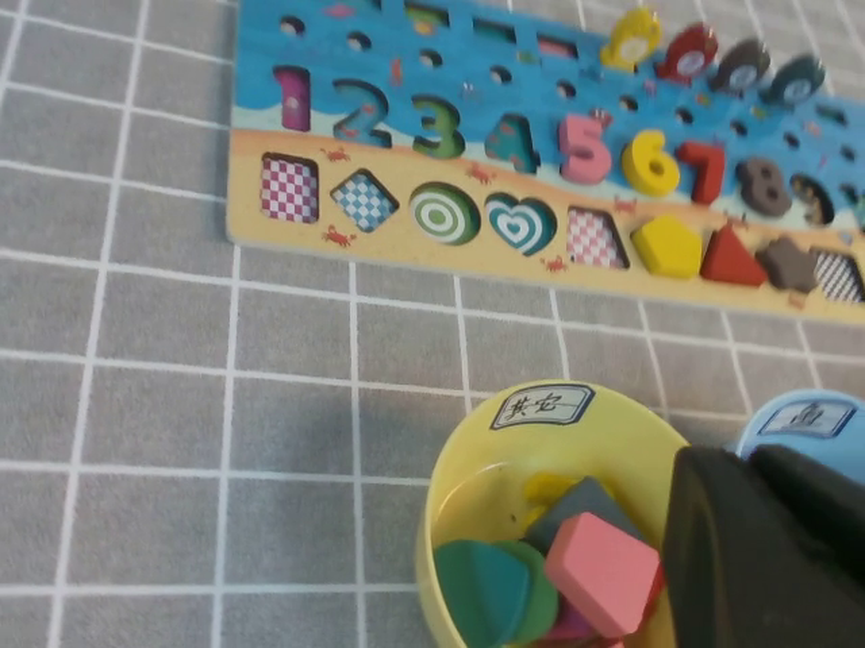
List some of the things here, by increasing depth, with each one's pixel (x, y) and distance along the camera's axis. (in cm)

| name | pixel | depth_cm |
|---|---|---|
| pink block | [607, 574] | 25.7 |
| green block | [541, 613] | 26.2 |
| dark gray block | [589, 496] | 30.2 |
| yellow bowl | [575, 429] | 30.6 |
| wooden puzzle board | [385, 131] | 38.0 |
| yellow hexagon block | [665, 246] | 39.7 |
| red triangle block | [726, 259] | 41.1 |
| pink number five | [588, 161] | 41.2 |
| yellow number six | [648, 168] | 42.0 |
| dark gray block | [787, 266] | 42.2 |
| red number seven | [708, 161] | 44.0 |

